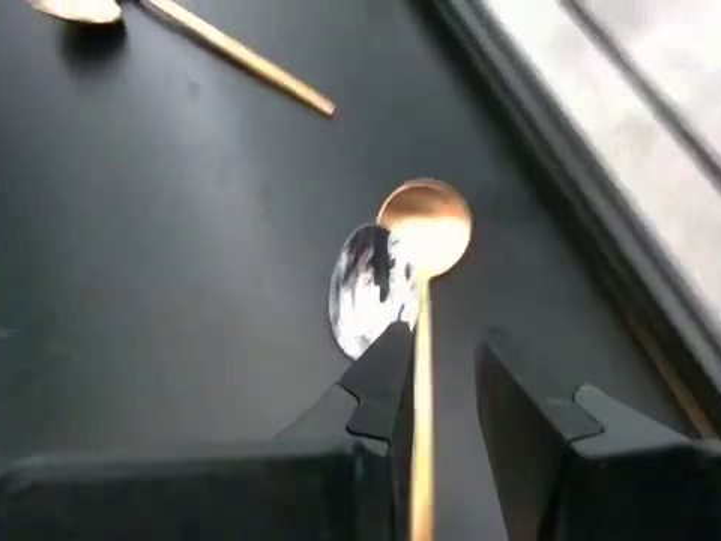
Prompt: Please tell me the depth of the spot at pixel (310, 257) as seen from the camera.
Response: Maybe 210mm.

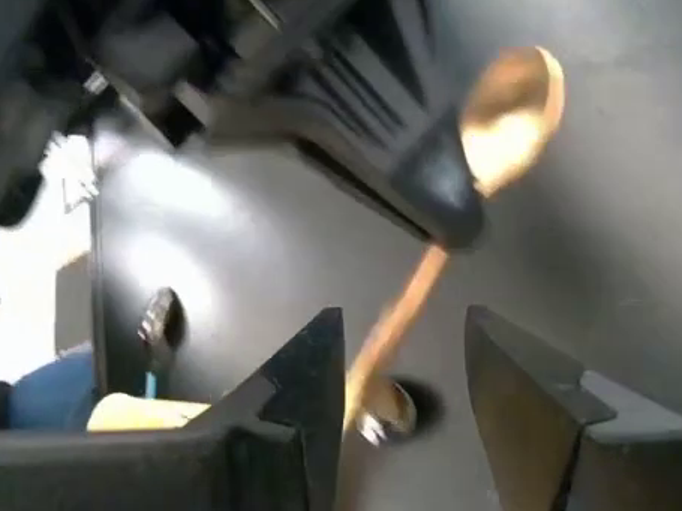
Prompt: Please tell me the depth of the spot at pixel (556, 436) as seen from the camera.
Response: Maybe 66mm.

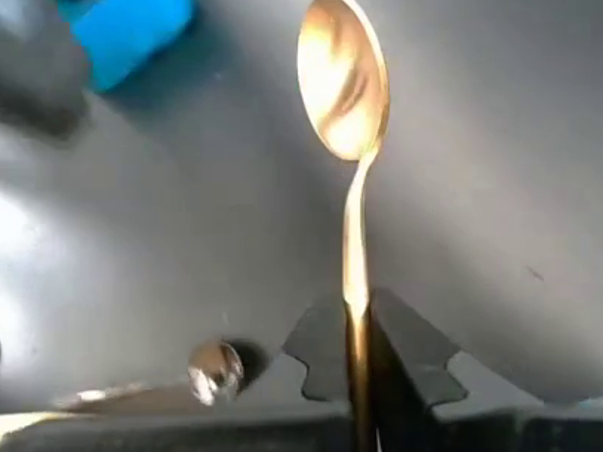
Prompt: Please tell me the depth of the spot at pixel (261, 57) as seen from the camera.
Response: Maybe 347mm.

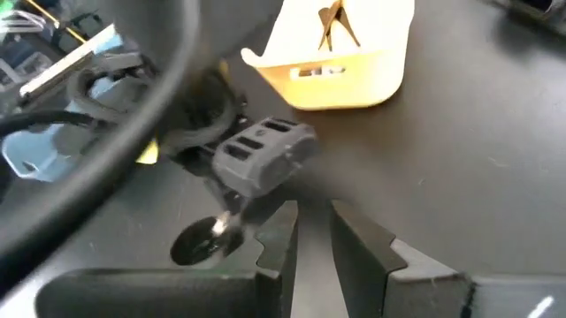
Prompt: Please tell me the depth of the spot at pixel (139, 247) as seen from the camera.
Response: Maybe 305mm.

